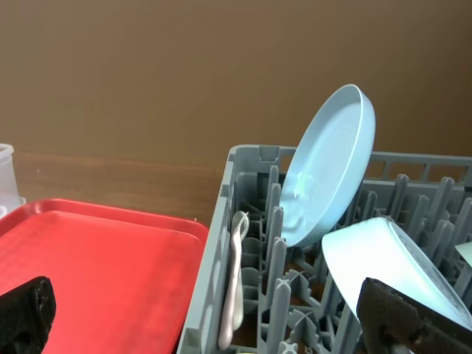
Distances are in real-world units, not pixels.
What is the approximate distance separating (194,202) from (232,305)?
25.1 cm

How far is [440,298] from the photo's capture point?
193 millimetres

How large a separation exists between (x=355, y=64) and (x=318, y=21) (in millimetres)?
91

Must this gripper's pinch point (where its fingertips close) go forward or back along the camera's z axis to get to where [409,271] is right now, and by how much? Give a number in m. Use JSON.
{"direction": "forward", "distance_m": 0.116}

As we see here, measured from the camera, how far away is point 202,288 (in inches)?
8.39

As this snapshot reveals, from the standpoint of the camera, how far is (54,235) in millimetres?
408

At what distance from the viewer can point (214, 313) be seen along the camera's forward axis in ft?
0.795

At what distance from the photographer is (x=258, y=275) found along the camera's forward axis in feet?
1.092

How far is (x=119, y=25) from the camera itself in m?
0.539

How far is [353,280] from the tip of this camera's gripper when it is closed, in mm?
160

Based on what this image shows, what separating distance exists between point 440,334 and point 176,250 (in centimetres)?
35.5

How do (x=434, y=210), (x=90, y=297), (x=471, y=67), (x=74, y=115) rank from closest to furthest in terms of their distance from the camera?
(x=90, y=297), (x=434, y=210), (x=471, y=67), (x=74, y=115)

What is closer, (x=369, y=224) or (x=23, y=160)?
(x=369, y=224)

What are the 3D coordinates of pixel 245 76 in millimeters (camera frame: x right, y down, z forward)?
(15, -175, 555)

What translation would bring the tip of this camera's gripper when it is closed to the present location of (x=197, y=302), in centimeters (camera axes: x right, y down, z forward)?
(-1.6, 4.5, 10.7)

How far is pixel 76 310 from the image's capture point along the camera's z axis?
30.3cm

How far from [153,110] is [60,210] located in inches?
9.80

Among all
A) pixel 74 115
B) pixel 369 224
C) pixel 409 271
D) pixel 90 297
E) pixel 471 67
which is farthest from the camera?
pixel 74 115

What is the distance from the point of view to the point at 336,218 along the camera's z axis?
0.964 feet

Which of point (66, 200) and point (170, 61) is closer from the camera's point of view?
point (66, 200)

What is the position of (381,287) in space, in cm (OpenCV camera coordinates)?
(3.9, 2.9, 8.8)

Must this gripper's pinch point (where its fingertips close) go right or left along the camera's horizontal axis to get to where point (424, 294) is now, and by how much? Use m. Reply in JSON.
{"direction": "right", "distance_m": 0.119}

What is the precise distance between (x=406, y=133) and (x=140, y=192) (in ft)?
1.530

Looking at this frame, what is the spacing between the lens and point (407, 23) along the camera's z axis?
502mm

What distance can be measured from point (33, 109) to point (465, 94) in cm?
79.0

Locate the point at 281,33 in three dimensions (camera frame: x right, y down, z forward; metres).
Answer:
(0.072, -0.231, 0.522)
